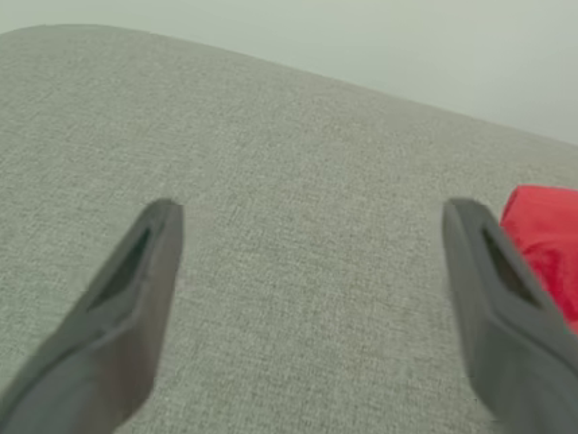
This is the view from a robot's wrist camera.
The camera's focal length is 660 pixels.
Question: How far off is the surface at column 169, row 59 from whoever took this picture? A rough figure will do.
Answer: 437 mm

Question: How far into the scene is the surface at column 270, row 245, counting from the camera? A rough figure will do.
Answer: 275 mm

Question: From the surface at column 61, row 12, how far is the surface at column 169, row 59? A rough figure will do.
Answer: 291 mm

